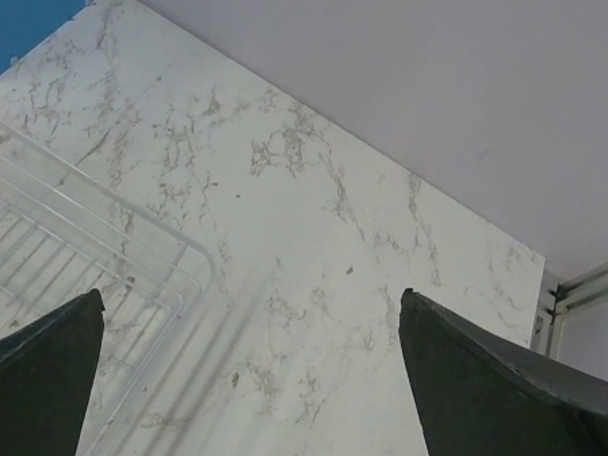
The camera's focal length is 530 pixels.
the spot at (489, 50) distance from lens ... 52.9 cm
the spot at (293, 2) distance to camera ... 56.7 cm
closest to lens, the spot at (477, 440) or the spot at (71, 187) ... the spot at (477, 440)
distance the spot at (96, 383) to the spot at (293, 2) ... 42.8 cm
